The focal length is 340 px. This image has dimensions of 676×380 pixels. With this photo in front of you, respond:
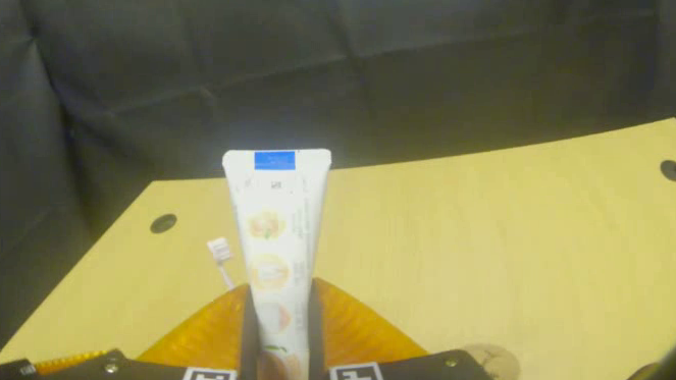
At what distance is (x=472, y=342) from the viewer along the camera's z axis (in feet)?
0.866

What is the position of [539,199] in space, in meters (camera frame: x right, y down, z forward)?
(0.277, 0.026, 0.386)

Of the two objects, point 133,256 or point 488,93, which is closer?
point 133,256

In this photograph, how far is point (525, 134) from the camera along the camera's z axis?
528 millimetres

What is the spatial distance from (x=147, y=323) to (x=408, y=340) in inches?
14.74

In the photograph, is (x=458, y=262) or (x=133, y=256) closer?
(x=458, y=262)

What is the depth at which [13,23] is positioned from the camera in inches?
17.93

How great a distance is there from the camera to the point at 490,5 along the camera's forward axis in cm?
39.4

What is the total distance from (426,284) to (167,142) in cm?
67.1

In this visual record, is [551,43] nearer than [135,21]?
Yes

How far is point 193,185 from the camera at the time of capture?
59.9 cm

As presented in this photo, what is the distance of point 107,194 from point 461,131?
3.433 ft

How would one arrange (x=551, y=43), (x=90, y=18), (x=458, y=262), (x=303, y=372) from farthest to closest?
1. (x=90, y=18)
2. (x=551, y=43)
3. (x=458, y=262)
4. (x=303, y=372)

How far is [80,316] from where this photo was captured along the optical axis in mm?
336

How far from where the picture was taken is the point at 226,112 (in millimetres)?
627

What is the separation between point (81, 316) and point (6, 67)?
798 mm

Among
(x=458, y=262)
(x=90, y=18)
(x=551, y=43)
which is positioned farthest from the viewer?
(x=90, y=18)

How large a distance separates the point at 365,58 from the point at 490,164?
285 mm

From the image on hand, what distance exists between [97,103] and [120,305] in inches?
24.90

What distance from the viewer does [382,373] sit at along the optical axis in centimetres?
7.6

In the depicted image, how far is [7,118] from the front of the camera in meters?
0.516

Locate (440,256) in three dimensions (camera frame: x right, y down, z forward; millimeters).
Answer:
(122, 90, 365)

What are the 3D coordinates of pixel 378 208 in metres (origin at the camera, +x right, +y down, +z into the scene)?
(0.058, 0.030, 0.459)
